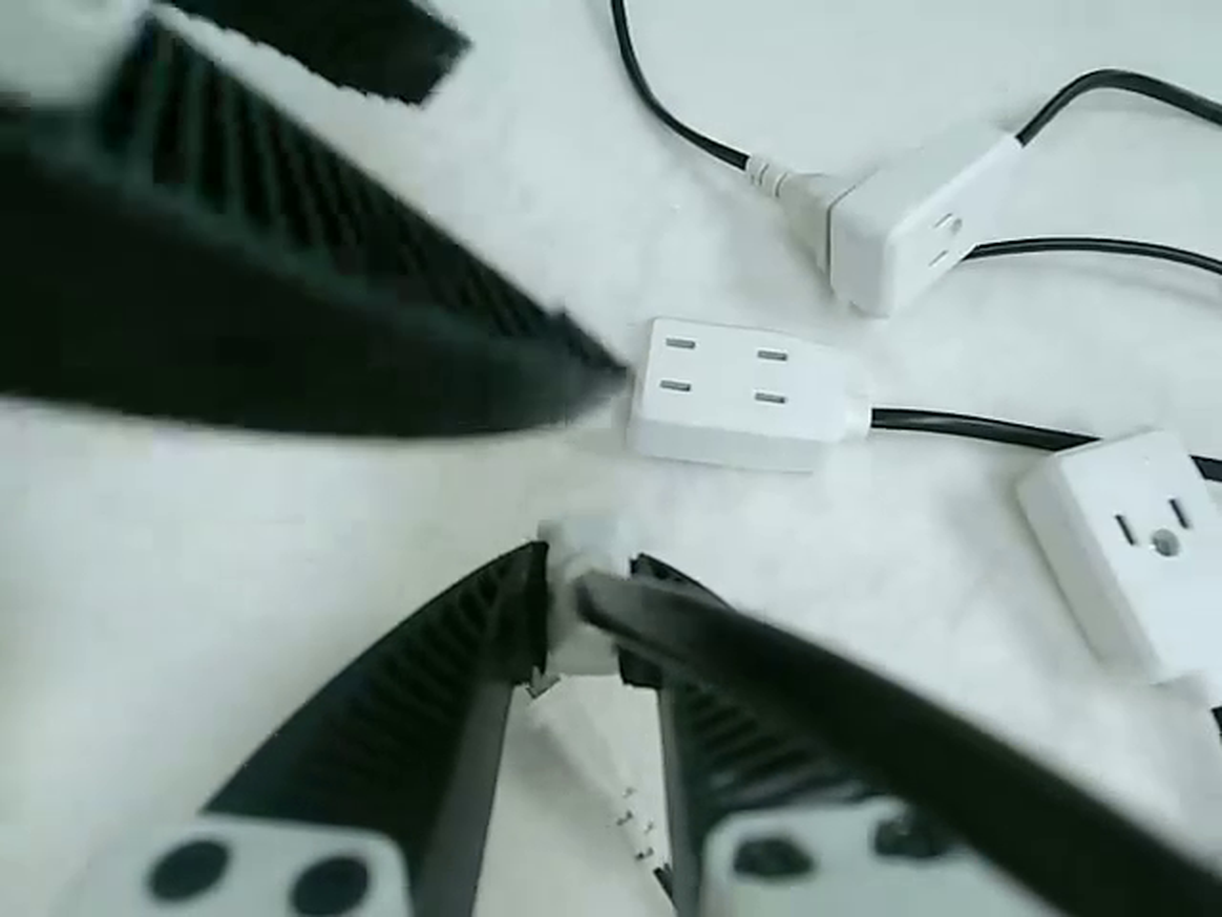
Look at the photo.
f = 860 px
the smooth white plug seen at 728,396 max extent (cm) = 6
breadth of the smooth white plug seen at 728,396 (cm) = 3
lens-to-smooth white plug seen at 728,396 distance (cm) = 21
